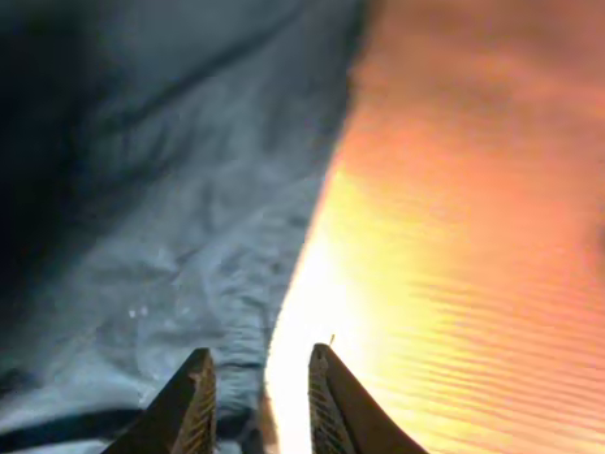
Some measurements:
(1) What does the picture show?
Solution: A blurry close-up of dark, wrinkled fabric on a shiny orange-brown surface, with two black gripper fingers at the bottom edge.
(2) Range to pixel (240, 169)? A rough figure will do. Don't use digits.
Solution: nineteen centimetres
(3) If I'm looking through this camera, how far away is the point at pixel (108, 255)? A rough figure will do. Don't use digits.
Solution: nineteen centimetres
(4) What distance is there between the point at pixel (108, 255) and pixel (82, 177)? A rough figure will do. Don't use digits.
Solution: four centimetres
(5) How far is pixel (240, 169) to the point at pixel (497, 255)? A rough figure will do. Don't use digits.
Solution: twelve centimetres
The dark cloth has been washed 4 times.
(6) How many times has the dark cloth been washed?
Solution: The dark cloth has been washed 4 times.
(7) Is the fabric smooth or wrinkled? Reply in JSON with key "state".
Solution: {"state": "wrinkled"}
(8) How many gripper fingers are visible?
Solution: Two fingers
